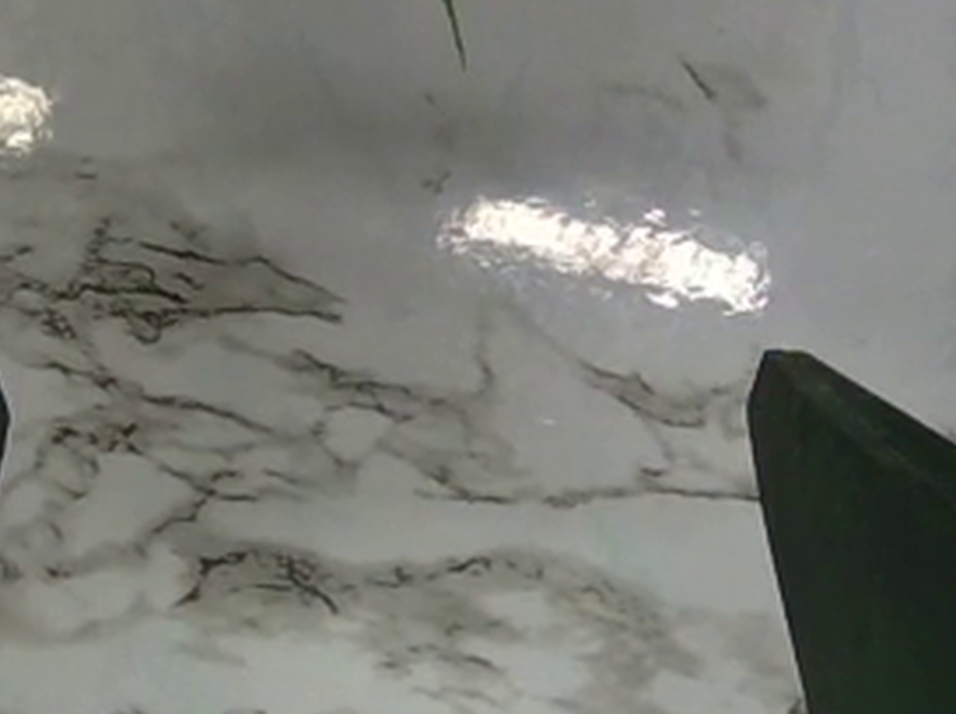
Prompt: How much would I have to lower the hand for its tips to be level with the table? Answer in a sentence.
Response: The drop is 6.2 centimetres.

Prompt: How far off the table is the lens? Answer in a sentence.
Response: It's 19.6 centimetres up.

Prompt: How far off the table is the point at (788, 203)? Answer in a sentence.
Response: Its height is 0.0 centimetres.

